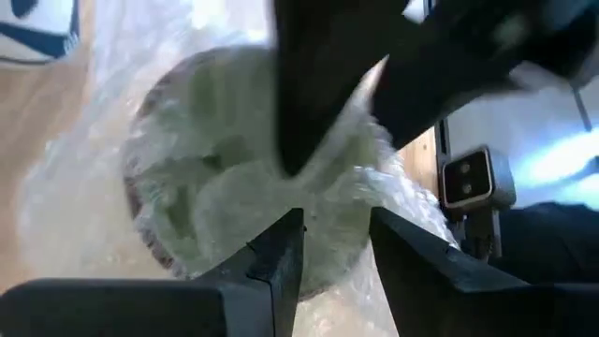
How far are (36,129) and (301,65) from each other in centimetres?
17.8

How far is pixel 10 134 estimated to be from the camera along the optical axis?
0.172 meters

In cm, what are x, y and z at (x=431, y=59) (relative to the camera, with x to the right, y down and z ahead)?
(5.5, -4.7, 12.9)

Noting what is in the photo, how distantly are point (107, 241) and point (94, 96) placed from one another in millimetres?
95

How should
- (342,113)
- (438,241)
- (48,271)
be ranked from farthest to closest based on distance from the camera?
(48,271) > (342,113) > (438,241)

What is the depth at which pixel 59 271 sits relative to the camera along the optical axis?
0.158 m

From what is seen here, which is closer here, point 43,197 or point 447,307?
point 447,307

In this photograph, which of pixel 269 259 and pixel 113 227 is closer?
pixel 269 259

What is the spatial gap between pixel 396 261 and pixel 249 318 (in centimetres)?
4.5

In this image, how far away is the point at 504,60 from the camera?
0.118 metres

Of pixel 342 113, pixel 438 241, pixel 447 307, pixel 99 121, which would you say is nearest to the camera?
pixel 447 307

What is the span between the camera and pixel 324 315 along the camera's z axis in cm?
19.3

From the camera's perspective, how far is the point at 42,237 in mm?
159

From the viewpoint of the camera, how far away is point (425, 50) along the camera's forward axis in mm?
129

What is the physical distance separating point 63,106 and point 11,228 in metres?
0.077

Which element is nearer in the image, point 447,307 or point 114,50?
point 447,307

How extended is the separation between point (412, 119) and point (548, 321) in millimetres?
117

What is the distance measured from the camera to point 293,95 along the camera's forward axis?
0.105 m

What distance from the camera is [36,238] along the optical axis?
6.23 inches

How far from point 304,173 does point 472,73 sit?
0.080 m

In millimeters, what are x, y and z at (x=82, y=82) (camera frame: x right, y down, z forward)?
(-144, -58, 197)

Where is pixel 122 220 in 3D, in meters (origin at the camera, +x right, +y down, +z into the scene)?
(-0.105, 0.029, 0.175)

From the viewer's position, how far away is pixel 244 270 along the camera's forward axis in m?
0.064
